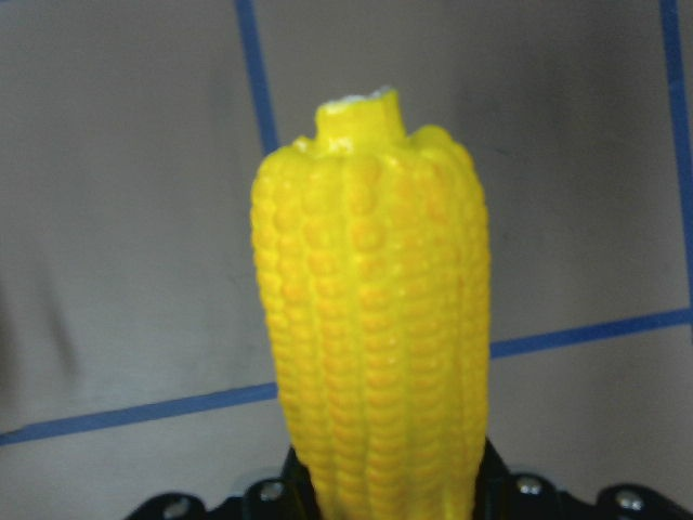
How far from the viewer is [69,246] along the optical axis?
27.8 cm

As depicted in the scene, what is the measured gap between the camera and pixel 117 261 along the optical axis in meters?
0.281

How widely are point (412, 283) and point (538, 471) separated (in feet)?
0.896

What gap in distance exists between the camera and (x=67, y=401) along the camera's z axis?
28.9 centimetres

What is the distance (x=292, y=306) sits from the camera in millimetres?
101

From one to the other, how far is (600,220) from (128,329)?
0.922ft

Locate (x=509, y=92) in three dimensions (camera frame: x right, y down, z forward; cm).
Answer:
(9.1, -9.5, 28.3)

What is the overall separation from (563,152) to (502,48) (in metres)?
0.068

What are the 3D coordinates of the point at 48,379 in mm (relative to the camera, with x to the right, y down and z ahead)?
(-172, 68, 287)

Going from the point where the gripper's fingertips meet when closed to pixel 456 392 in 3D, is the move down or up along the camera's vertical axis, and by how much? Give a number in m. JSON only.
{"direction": "up", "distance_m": 0.029}

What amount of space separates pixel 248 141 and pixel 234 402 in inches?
5.93

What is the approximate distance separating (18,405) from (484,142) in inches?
12.07

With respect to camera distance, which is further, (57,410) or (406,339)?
(57,410)

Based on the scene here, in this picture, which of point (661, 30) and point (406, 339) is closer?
point (406, 339)

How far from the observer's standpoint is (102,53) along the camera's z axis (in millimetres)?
267

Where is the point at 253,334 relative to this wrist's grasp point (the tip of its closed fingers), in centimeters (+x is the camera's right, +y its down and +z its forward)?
(-6.7, -1.6, 13.1)

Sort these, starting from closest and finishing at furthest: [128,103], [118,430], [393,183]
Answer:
[393,183] → [128,103] → [118,430]

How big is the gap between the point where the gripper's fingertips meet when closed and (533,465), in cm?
19.6

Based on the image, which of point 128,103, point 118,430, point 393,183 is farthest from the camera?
point 118,430

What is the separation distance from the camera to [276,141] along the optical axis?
0.278m

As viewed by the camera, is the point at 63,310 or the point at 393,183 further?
the point at 63,310

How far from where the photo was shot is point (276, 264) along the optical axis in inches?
3.94

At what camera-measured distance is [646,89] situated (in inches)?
11.32

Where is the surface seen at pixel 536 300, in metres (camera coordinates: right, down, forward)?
(0.112, 0.023, 0.299)

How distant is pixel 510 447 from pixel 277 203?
10.72 inches

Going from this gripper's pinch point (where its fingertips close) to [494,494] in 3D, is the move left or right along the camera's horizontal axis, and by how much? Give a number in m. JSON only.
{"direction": "right", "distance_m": 0.022}

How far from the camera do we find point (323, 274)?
0.096 metres
